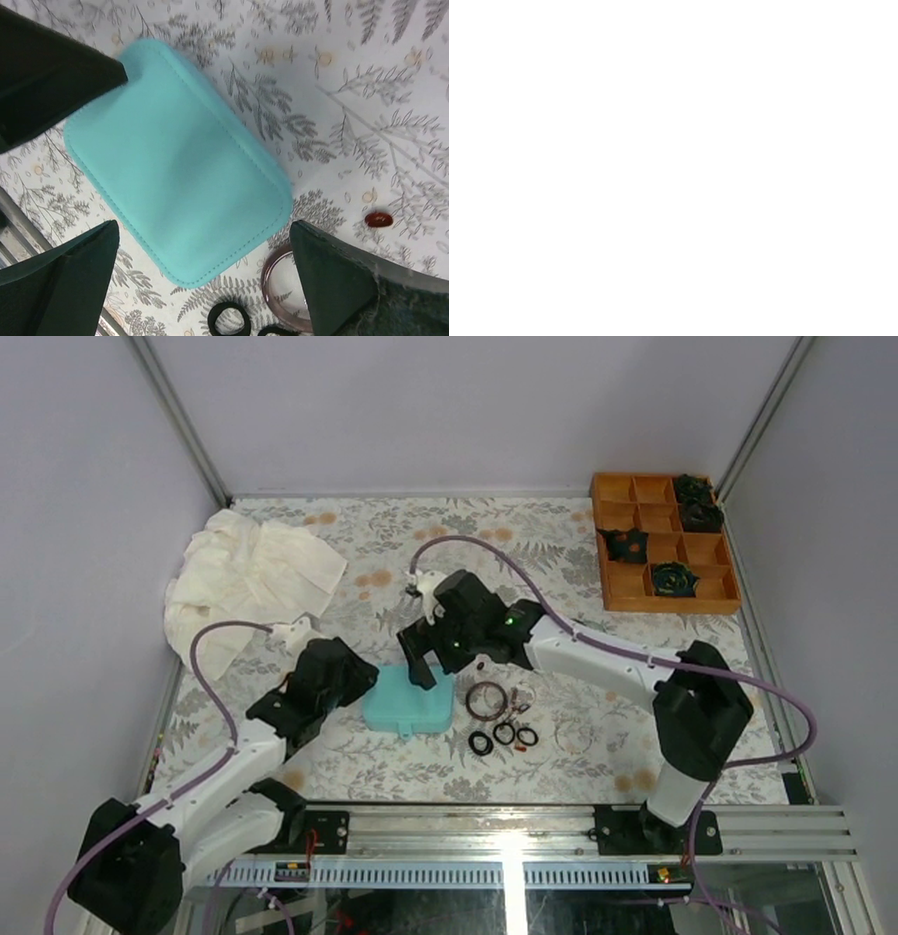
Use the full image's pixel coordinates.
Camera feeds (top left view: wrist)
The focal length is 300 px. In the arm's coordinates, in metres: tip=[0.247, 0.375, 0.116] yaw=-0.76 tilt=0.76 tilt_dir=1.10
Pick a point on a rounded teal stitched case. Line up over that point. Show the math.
Rounded teal stitched case: at (177, 165)
Where the gripper would land: (226, 205)
Gap right in the image ≈ -0.033 m
Gap up in the image ≈ 0.026 m
Image right, in the arm's axes = (cos(yaw), sin(yaw)) = (cos(-0.76), sin(-0.76)) = (0.725, -0.689)
Image up, in the arm's axes = (-sin(yaw), cos(yaw)) = (0.689, 0.725)
Move = gap right × image right + gap up × image up = -0.033 × (0.725, -0.689) + 0.026 × (0.689, 0.725) = (-0.006, 0.042) m
Target = tip + move = (0.247, 0.375) + (-0.006, 0.042) = (0.241, 0.417) m
Distance to move = √((-0.006)² + 0.042²) = 0.042 m
Lined up before moving (within 0.02 m)? 0.042 ≥ 0.02, so no
